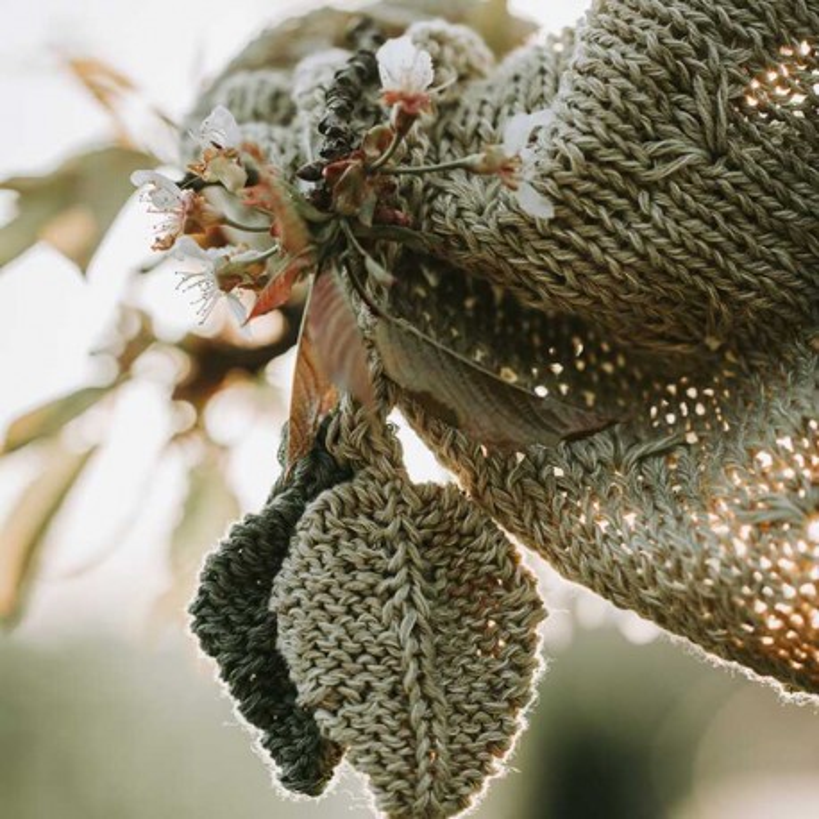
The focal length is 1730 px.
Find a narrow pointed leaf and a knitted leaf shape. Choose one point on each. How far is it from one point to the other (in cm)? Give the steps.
Narrow pointed leaf: pixel (476, 394), depth ≈ 37.2 cm
Knitted leaf shape: pixel (254, 626), depth ≈ 38.4 cm
Offset across the image ≈ 7.1 cm
Depth offset = 38.4 - 37.2 = 1.2 cm
Distance = sqrt(offset across the image^2 + depth offset^2) = sqrt(7.1^2 + 1.2^2) = 7.2 cm
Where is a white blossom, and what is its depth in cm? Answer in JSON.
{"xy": [526, 161], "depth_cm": 37.9}
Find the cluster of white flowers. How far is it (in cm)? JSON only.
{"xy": [183, 208], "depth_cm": 37.4}
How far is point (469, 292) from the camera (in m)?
0.416
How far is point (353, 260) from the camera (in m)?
0.376
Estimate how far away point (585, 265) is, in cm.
38.0
